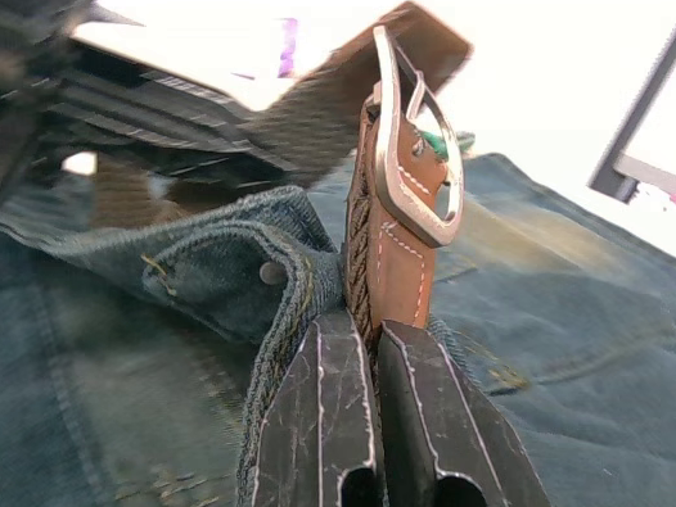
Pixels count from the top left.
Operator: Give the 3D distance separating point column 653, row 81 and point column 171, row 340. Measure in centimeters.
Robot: 74.1 cm.
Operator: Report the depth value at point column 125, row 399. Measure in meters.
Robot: 0.156 m.
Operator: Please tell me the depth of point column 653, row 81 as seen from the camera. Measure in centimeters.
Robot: 68.1 cm.
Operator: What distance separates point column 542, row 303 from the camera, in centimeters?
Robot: 28.2 cm.
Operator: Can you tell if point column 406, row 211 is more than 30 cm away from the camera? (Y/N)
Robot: N.
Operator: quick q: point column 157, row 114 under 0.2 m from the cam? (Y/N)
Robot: Y.
